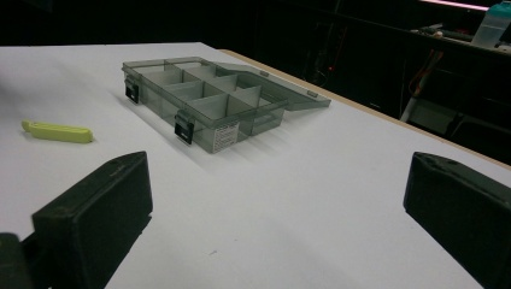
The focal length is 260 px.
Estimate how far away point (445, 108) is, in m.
1.276
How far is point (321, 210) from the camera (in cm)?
22.8
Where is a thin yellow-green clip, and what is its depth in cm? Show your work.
Location: (45, 130)
Endpoints: (23, 127), (91, 136)
Span in the image = √((91 - 23)² + (136 - 127)²) = 69 px
Physical span ≈ 6.5 cm
Distance = focal length · physical span / span in the image = 260 · 6.5 / 69 = 24.5 cm
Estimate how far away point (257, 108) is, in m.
0.293
